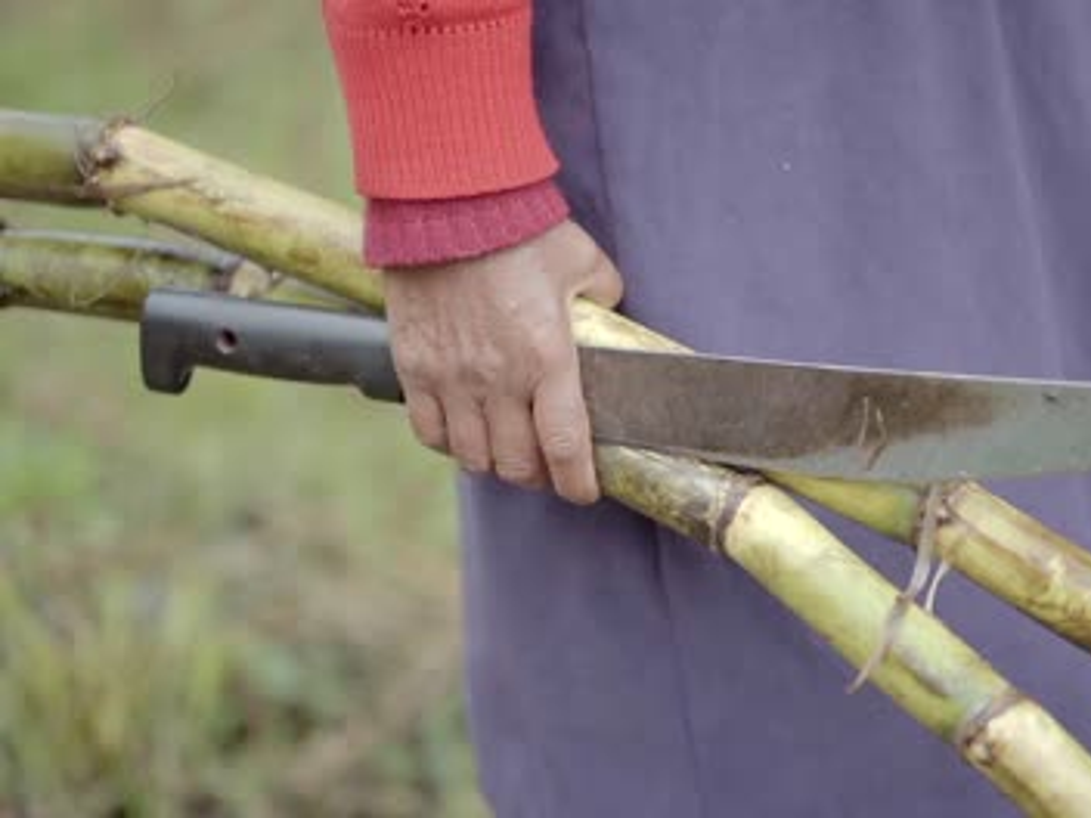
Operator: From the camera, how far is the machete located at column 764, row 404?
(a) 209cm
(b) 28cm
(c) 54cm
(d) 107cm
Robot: (d)
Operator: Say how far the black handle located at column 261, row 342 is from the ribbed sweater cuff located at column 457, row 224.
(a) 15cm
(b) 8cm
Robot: (a)
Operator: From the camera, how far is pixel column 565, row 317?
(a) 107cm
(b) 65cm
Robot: (a)
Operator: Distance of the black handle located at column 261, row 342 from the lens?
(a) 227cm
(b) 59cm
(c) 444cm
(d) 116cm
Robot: (d)
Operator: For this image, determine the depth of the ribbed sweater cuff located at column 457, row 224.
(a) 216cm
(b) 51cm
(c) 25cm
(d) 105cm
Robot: (d)
